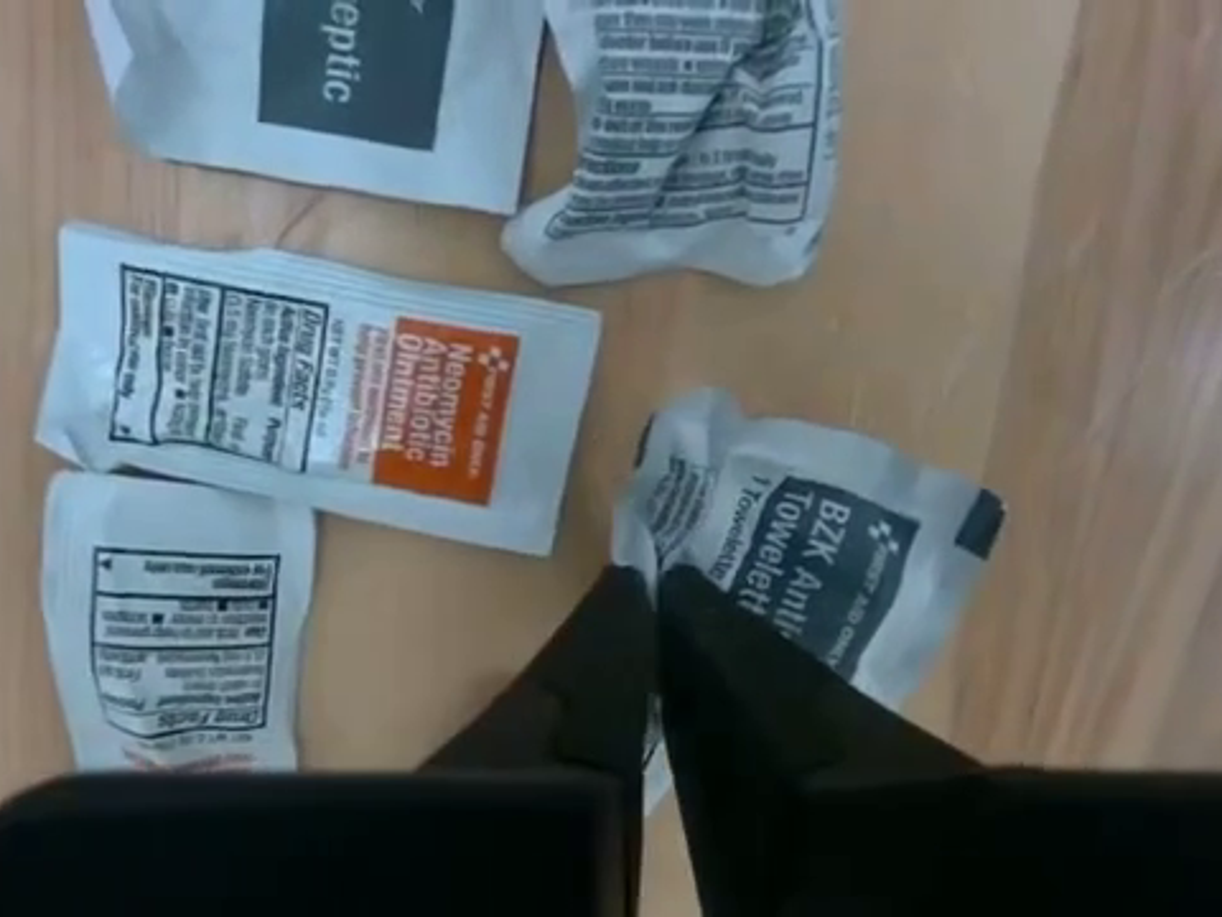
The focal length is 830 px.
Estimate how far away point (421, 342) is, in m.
0.10
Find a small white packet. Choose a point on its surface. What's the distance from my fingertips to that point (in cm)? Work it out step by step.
Where the fingertips would meet: at (655, 610), depth ≈ 11.0 cm
Small white packet: at (174, 559), depth ≈ 10.0 cm
Forward = object depth − fingertip depth = 10.0 − 11.0 = -1.0 cm
Right of the fingertips ≈ -5.9 cm
Down from the fingertips ≈ -0.8 cm
Total distance = √(forward² + right² + down²) = √((-1.0)² + (-5.9)² + (-0.8)²) = 6.0 cm
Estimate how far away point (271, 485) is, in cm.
9.9
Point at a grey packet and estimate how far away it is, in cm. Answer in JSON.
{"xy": [841, 536], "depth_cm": 10.8}
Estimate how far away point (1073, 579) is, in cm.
11.5
